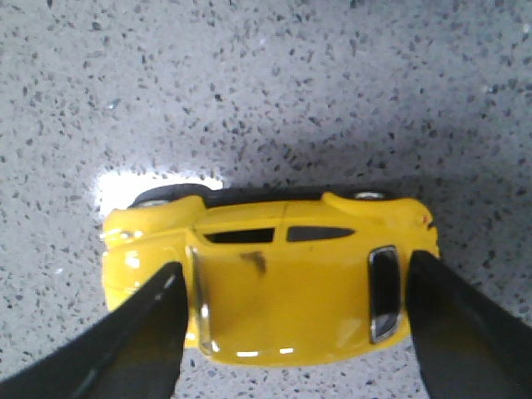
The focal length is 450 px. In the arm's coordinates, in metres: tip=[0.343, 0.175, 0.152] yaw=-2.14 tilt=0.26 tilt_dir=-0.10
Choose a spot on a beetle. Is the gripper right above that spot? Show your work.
Beetle: at (287, 279)
Spot straight below the gripper: (304, 291)
Offset right in the image: about -0.004 m
Offset up in the image: about 0.004 m
Image right, in the arm's axes = (cos(yaw), sin(yaw)) = (cos(-2.14), sin(-2.14)) = (-0.539, -0.842)
Image up, in the arm's axes = (-sin(yaw), cos(yaw)) = (0.842, -0.539)
Move = offset right * image right + offset up * image up = -0.004 * (-0.539, -0.842) + 0.004 * (0.842, -0.539) = (0.006, 0.001) m
Target = tip + move = (0.343, 0.175) + (0.006, 0.001) = (0.349, 0.176) m
Length of the move = sqrt(0.006^2 + 0.001^2) = 0.006 m
Lined up (within 0.02 m)? 0.006 < 0.02, so yes
